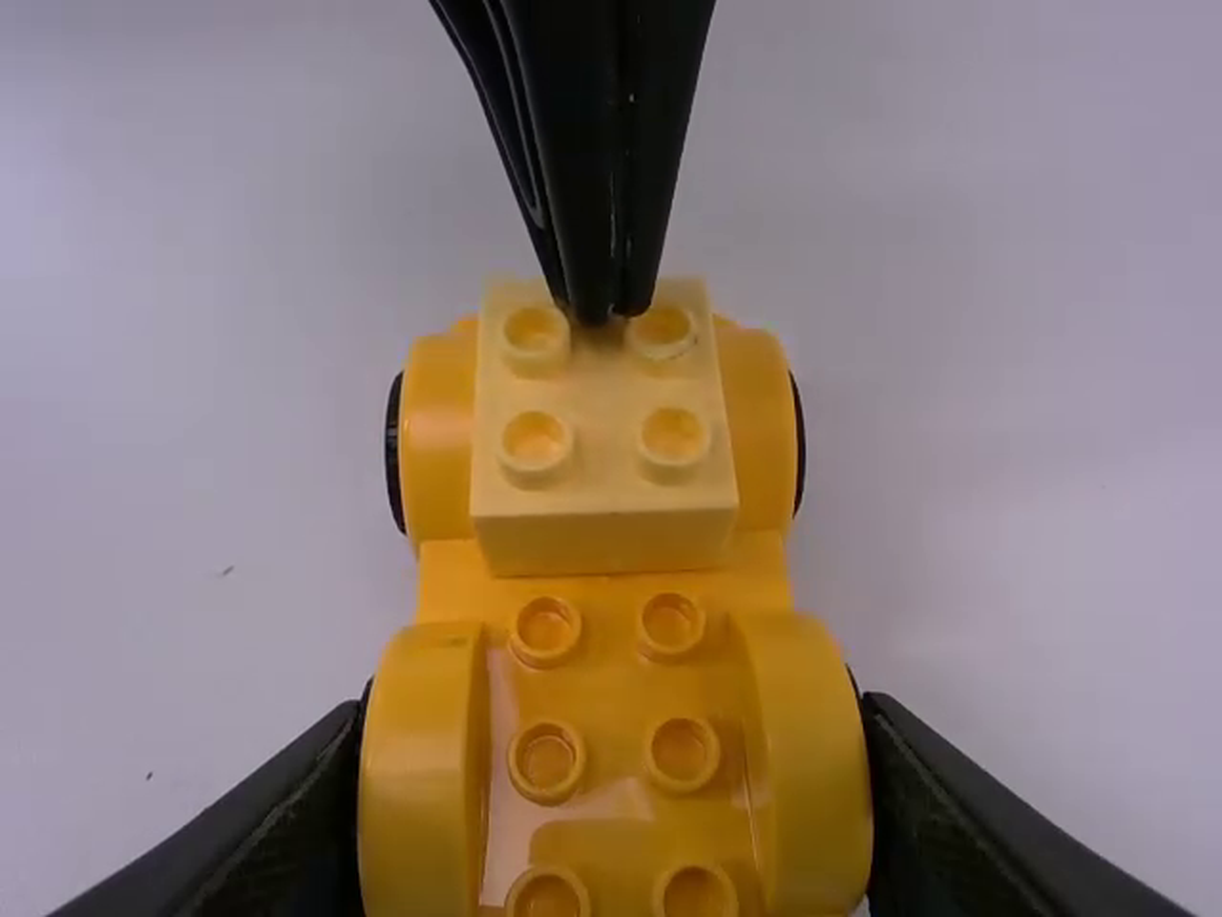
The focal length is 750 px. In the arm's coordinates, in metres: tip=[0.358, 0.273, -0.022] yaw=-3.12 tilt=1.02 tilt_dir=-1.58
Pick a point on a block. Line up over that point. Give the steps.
Block: at (602, 541)
Spot straight below the gripper: (618, 742)
Error right in the picture ≈ -0.003 m
Error up in the picture ≈ 0.021 m
Picture right, in the arm's axes = (cos(yaw), sin(yaw)) = (cos(-3.12), sin(-3.12)) = (-1.000, -0.022)
Picture up, in the arm's axes = (-sin(yaw), cos(yaw)) = (0.022, -1.000)
Move = error right * picture right + error up * picture up = -0.003 * (-1.000, -0.022) + 0.021 * (0.022, -1.000) = (0.003, -0.021) m
Target = tip + move = (0.358, 0.273) + (0.003, -0.021) = (0.361, 0.252) m
Distance to move = sqrt(0.003^2 + (-0.021)^2) = 0.021 m
Lined up before moving (within 0.02 m)? 0.021 >= 0.02, so no
